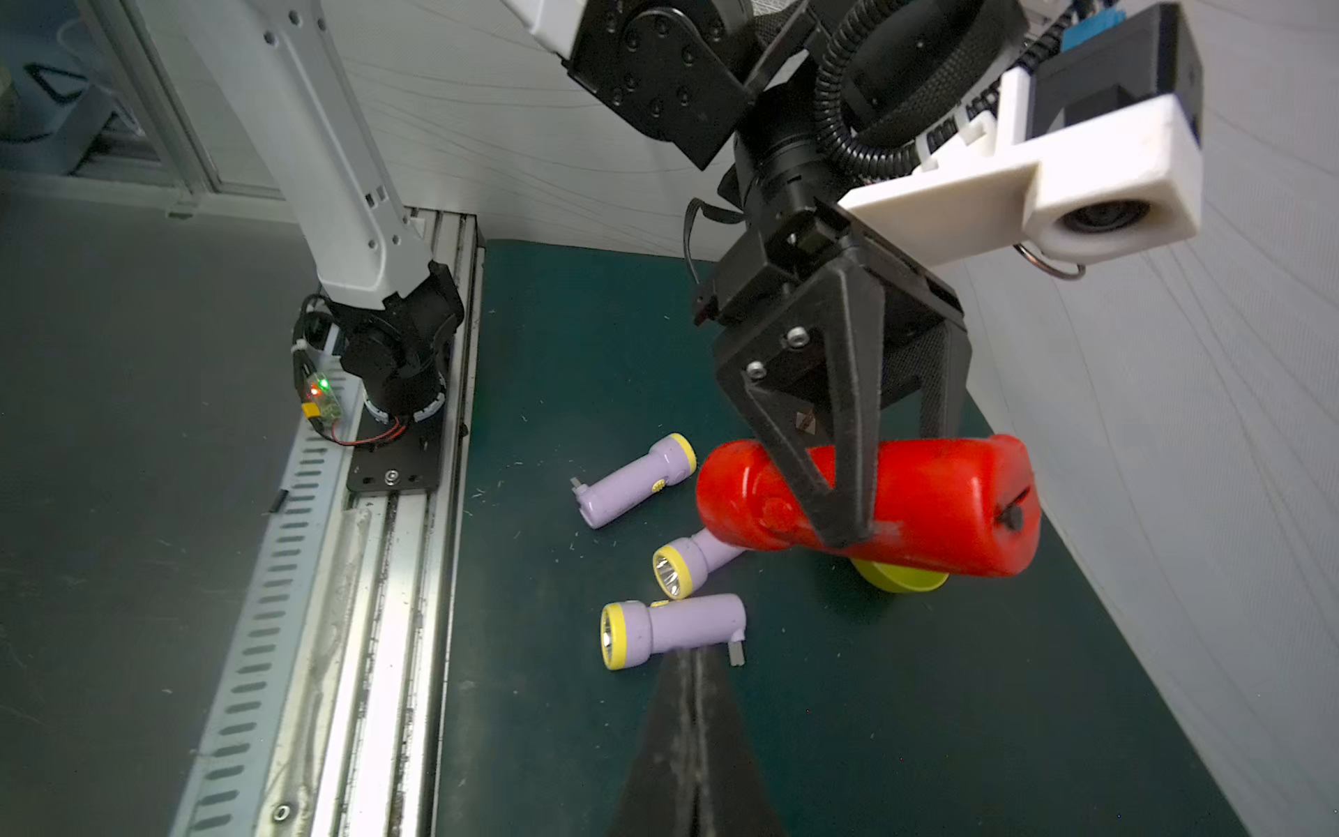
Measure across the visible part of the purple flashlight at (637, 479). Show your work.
Real size: about 13.2 cm
Edge pixels: (578, 506), (694, 454)
Size in the image = sqrt((694 - 578)^2 + (506 - 454)^2) = 127 px
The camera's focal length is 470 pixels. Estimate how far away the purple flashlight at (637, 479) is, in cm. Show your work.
Depth = focal length * real size / size in the image = 470 * 13.2 / 127 = 48.9 cm
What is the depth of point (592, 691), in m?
0.378
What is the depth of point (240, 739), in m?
0.306
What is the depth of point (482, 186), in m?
0.653
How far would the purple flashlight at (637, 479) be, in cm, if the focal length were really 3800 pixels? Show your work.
Depth = focal length * real size / size in the image = 3800 * 13.2 / 127 = 395.0 cm
